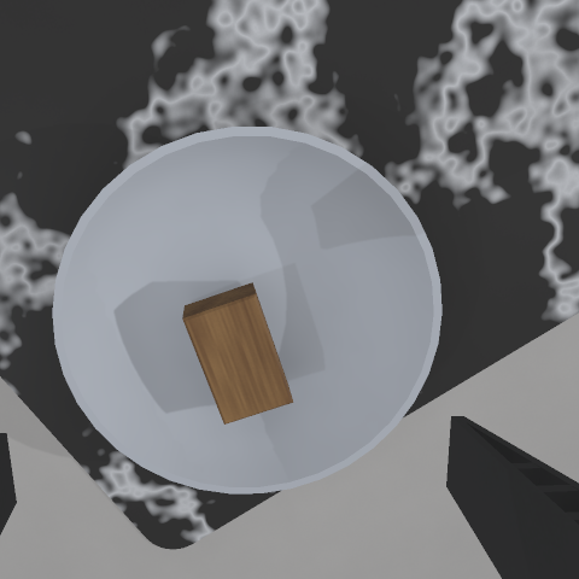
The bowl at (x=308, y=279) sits one hundred four millimetres from the gripper's fingertips.
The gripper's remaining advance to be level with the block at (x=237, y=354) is seventy-nine millimetres.
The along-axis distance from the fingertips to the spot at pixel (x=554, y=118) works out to ninety-nine millimetres.
